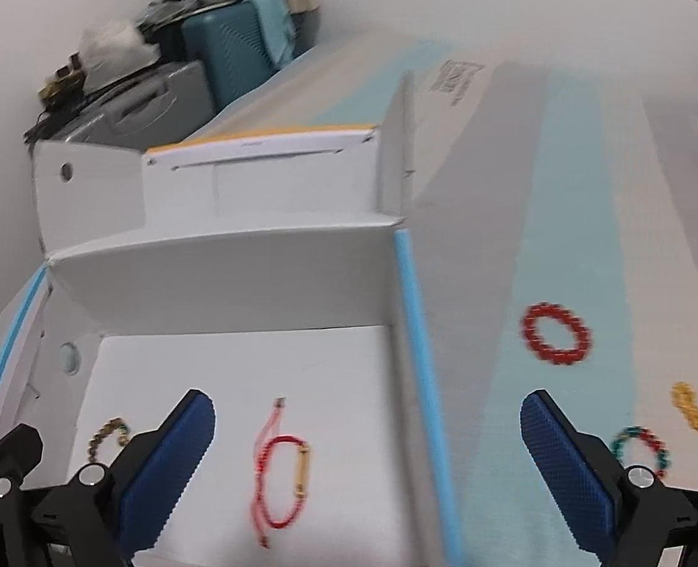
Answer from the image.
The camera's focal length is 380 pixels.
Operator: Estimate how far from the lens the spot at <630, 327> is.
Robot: 33.7 cm
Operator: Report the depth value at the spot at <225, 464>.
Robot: 27.7 cm
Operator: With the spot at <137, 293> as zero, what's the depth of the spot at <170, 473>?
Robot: -24.4 cm
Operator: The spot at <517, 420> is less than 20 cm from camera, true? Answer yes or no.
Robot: no
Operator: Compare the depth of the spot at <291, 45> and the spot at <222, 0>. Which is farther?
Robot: the spot at <291, 45>
